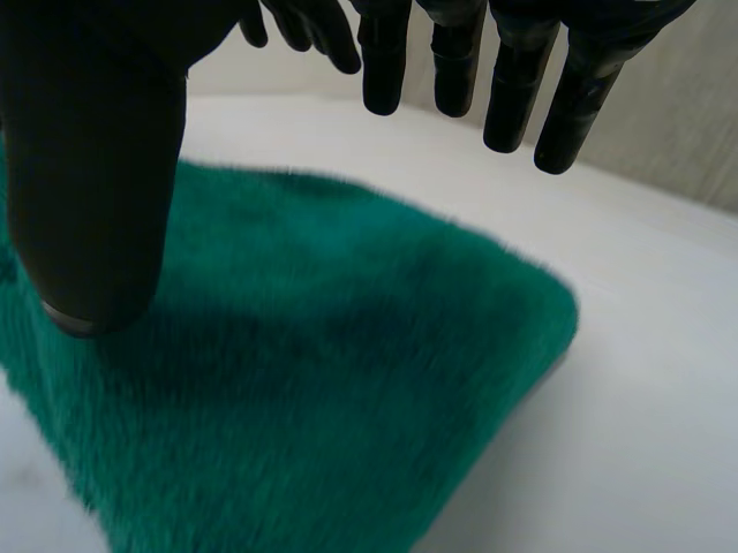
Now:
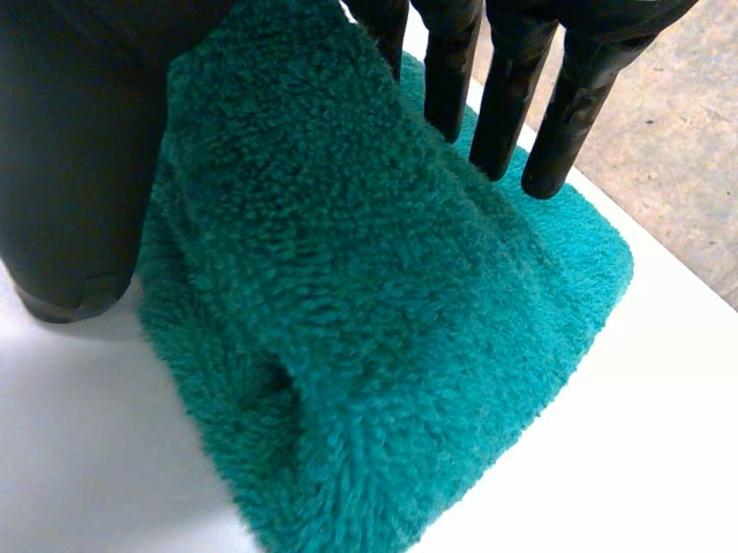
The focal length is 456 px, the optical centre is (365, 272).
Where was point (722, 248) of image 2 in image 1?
[686, 162]
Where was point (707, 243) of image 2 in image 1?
[671, 163]
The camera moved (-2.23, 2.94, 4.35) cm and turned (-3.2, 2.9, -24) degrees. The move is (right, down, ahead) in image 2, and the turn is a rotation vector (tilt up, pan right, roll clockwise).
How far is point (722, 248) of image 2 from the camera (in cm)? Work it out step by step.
In image 1: (686, 162)
Lens distortion: small
Corrected for the turn = (686, 162) rotated by (3.2, -2.9, 24) degrees = (676, 272)
Disparity in x = 676 - 722 = -46 px
Pixels from centre = 676 - 365 = 311 px
Depth = (focal length · move right - pixels from centre · move ahead) / disparity = (456 · (-2.23) - 311 · 4.35) / (-46) = (-1016.88 - 1352.85) / (-46) = -2369.73 / (-46) = 51.5 cm
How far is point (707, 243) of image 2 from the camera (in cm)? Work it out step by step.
In image 1: (671, 163)
Lens distortion: small
Corrected for the turn = (671, 163) rotated by (3.2, -2.9, 24) degrees = (663, 267)
Disparity in x = 663 - 707 = -44 px
Pixels from centre = 663 - 365 = 298 px
Depth = (focal length · move right - pixels from centre · move ahead) / disparity = (456 · (-2.23) - 298 · 4.35) / (-44) = (-1016.88 - 1296.3) / (-44) = -2313.18 / (-44) = 52.6 cm
